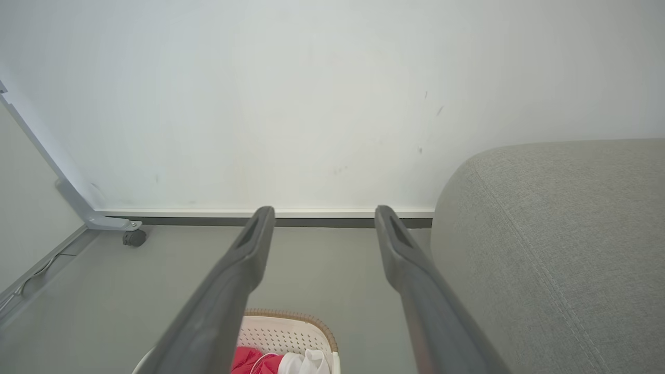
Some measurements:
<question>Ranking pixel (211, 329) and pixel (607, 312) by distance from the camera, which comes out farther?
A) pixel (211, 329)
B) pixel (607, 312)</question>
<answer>B</answer>
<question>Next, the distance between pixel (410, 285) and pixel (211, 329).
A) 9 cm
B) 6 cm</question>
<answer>B</answer>
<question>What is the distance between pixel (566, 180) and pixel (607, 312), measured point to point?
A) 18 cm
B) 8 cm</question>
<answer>A</answer>
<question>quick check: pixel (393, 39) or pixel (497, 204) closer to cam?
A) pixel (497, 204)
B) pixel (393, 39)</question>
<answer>A</answer>
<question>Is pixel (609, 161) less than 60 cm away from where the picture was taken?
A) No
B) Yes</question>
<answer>B</answer>
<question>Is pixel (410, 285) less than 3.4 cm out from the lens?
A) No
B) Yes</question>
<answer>A</answer>
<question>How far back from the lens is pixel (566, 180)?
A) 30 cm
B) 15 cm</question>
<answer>A</answer>
